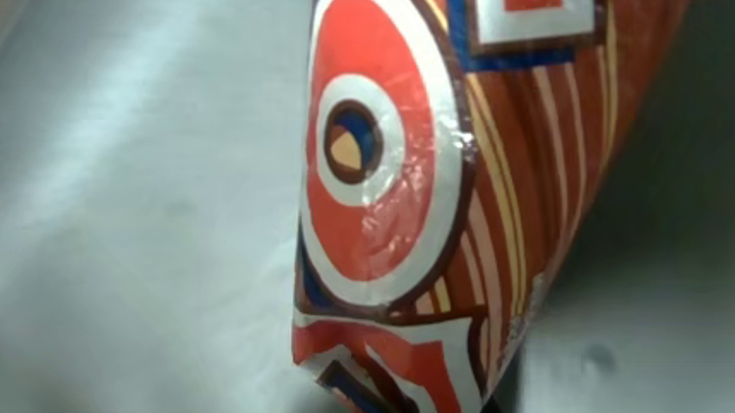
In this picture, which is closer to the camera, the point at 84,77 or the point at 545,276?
the point at 545,276

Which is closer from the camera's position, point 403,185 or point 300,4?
point 403,185

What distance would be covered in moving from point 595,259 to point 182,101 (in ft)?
0.257

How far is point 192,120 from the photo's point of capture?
0.103 m

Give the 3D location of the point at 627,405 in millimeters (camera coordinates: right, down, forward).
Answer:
(49, 38, 101)

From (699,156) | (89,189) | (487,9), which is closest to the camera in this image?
(487,9)

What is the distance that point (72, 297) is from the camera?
0.124 meters

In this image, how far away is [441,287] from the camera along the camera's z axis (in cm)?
6.0

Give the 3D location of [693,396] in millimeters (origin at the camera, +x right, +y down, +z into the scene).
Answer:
(60, 35, 97)

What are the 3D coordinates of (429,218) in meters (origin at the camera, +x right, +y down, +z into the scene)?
(0.007, 0.001, 0.058)

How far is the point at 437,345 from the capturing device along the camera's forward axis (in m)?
0.062

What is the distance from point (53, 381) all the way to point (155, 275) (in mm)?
42

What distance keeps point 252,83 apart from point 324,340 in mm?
50

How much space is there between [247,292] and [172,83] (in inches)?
1.64

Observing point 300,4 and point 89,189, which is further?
point 89,189

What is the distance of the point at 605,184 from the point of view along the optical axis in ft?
0.297

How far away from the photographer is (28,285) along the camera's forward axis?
12.5cm

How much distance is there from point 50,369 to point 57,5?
83 mm

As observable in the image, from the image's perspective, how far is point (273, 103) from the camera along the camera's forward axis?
9.9 centimetres

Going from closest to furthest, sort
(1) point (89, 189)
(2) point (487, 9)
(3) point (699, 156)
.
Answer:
(2) point (487, 9)
(3) point (699, 156)
(1) point (89, 189)

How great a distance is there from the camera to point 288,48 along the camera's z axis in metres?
0.095

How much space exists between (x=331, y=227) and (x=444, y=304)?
0.051ft

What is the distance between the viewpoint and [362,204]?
0.061 meters
